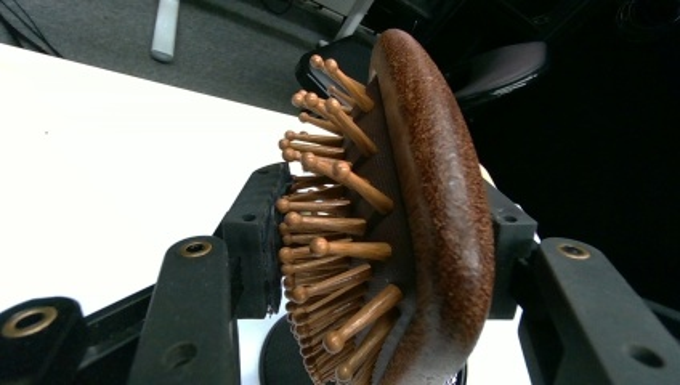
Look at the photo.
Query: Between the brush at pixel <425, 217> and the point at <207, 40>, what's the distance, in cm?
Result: 160.2
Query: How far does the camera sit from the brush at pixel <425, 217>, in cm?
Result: 6.4
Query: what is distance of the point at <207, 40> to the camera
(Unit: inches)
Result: 56.1
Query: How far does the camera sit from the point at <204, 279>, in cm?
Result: 6.6
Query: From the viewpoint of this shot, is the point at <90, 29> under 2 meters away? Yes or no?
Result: yes
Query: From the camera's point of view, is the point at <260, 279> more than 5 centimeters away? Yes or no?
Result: yes
